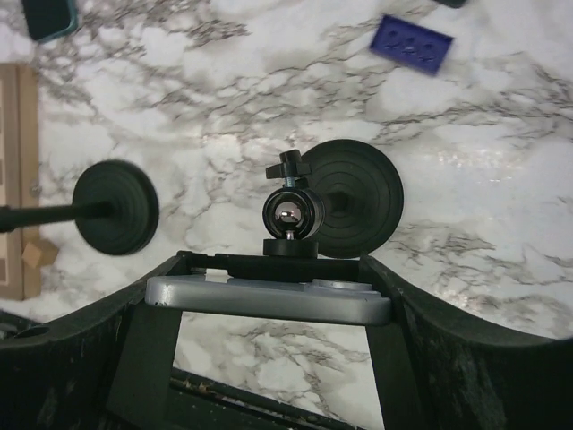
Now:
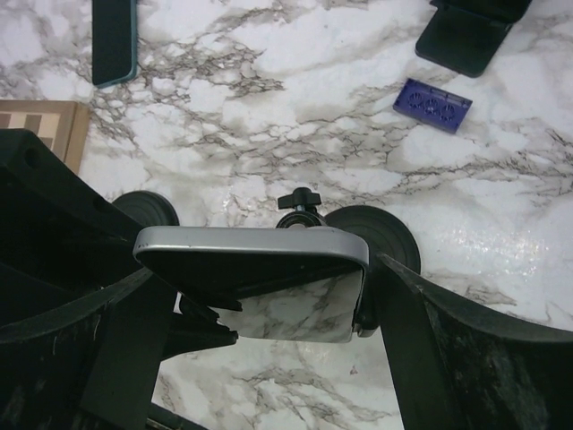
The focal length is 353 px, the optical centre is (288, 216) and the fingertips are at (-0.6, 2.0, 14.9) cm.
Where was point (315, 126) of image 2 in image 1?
[286, 76]
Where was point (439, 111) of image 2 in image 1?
[418, 51]
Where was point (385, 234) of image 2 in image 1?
[366, 189]
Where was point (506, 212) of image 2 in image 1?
[487, 158]
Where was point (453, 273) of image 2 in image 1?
[435, 223]
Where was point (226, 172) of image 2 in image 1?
[197, 133]
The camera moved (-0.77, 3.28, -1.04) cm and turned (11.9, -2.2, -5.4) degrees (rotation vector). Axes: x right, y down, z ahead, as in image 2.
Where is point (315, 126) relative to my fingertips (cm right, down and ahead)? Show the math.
Same point in image 1: (286, 76)
Lens distortion: small
Corrected for the turn = (286, 76) rotated by (-11.9, 2.2, 5.4) degrees = (308, 156)
Shift in y = 156 - 126 = 30 px
Pixels from centre = 156 - 216 = -60 px
Depth = (focal length · move down - pixels from centre · move ahead) / shift = (353 · 3.28 - (-60) · (-1.04)) / 30 = (1157.84 - 62.4) / 30 = 1095.44 / 30 = 36.5 cm
Right of the camera = (x - centre x) · depth / focal length = (315 - 288) · 36.5 / 353 = 2.8 cm
Down from the camera = (y - centre y) · depth / focal length = (126 - 216) · 36.5 / 353 = -9.3 cm
From the fingertips = (right, down, depth) - fingertips = (2.8, -9.3, 36.5) - (-0.6, 2.0, 14.9) = (3.4, -11.3, 21.6) cm
If I closed now, would that point be between the fingertips? no
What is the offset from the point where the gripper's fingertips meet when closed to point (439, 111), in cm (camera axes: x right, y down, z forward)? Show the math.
Same point in image 1: (418, 51)
Lens distortion: small
Corrected for the turn = (418, 51) rotated by (-11.9, 2.2, 5.4) degrees = (435, 144)
Shift in y = 144 - 111 = 33 px
Pixels from centre = 144 - 216 = -72 px
Depth = (focal length · move down - pixels from centre · move ahead) / shift = (353 · 3.28 - (-72) · (-1.04)) / 33 = (1157.84 - 74.88) / 33 = 1082.96 / 33 = 32.8 cm
Right of the camera ≈ 14.1 cm
Down from the camera ≈ -9.9 cm
From the fingertips = (right, down, depth) - fingertips = (14.1, -9.9, 32.8) - (-0.6, 2.0, 14.9) = (14.7, -11.9, 17.9) cm
If I closed now, would that point be between the fingertips? no
